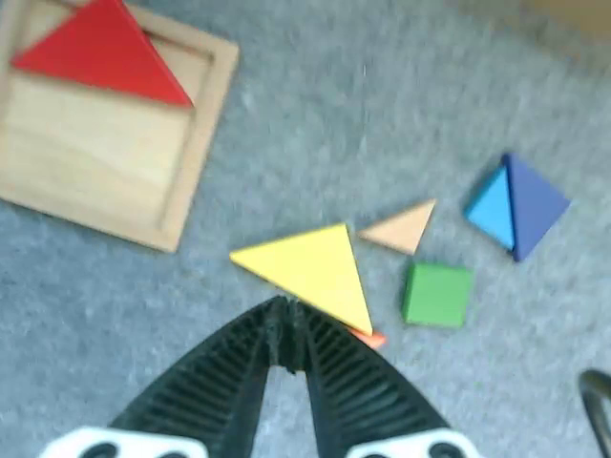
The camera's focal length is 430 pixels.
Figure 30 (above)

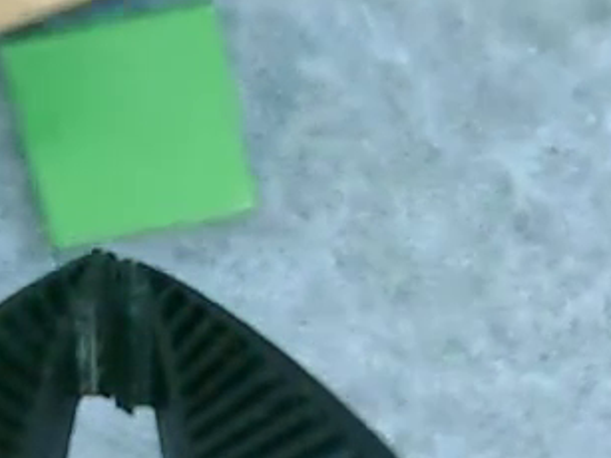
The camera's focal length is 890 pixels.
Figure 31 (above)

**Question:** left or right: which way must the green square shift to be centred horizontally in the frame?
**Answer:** right

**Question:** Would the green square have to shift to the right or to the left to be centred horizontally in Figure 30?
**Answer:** left

